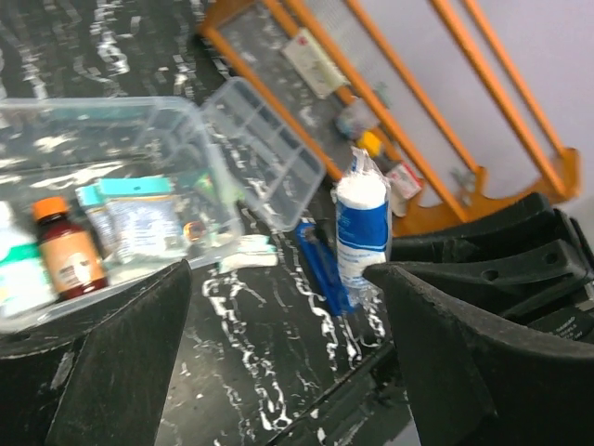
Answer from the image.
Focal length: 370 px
After a horizontal mirror of the image, is the packet near (139, 203) found to the left or right of the white bottle near (25, 283)? -> left
Suppose the gripper picks items starting from the bottom of the frame and working up. Which of the packet near (139, 203) or the white bottle near (25, 283) does it pick first? -> the white bottle
If a pan meant to centre the packet near (139, 203) went the right way but far too far, which edge of the view would the packet near (139, 203) drift toward, left or right? -> right
Which is nearer to bumping into the top border of the picture: the packet near (139, 203) or the white bottle near (25, 283)? -> the packet
